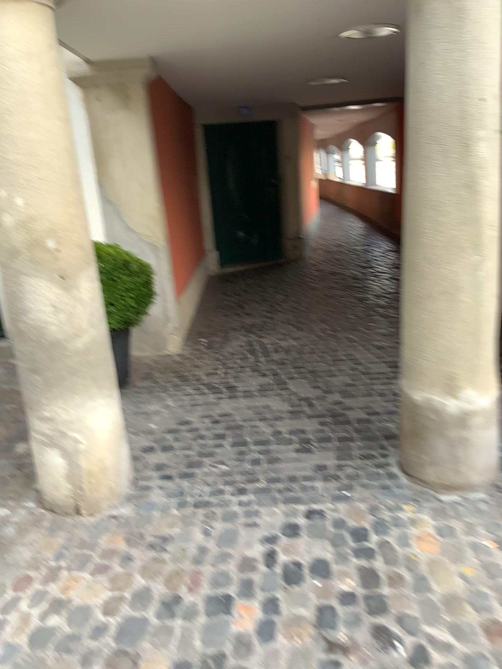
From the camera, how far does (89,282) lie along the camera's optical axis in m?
2.32

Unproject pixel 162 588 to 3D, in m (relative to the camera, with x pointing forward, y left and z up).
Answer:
(2.03, 0.33, -0.93)

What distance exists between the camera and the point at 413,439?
2.48m

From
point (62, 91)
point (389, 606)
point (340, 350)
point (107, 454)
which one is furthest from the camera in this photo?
point (340, 350)

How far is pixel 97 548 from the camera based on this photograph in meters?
2.27

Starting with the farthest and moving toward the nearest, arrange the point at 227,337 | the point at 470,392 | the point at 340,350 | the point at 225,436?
the point at 227,337 > the point at 340,350 > the point at 225,436 > the point at 470,392

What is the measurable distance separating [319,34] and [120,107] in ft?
4.80

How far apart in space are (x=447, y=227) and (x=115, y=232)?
2.72 metres

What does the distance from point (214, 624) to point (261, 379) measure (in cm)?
209

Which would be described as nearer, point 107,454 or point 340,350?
point 107,454

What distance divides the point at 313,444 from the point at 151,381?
4.71 ft

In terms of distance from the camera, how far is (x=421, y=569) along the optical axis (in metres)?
2.02

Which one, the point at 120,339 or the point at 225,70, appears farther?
the point at 225,70

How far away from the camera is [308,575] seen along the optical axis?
204 centimetres

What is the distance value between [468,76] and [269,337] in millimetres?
2899

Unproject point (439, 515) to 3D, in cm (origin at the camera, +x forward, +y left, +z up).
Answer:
(230, -77, -75)

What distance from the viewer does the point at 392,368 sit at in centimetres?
385

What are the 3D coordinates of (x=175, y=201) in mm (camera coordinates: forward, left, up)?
(4703, 648, 1108)

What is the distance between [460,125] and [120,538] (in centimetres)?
210

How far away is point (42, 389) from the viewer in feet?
7.73

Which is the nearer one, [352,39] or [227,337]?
[352,39]

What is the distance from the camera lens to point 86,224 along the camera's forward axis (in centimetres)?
233

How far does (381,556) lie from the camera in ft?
6.89
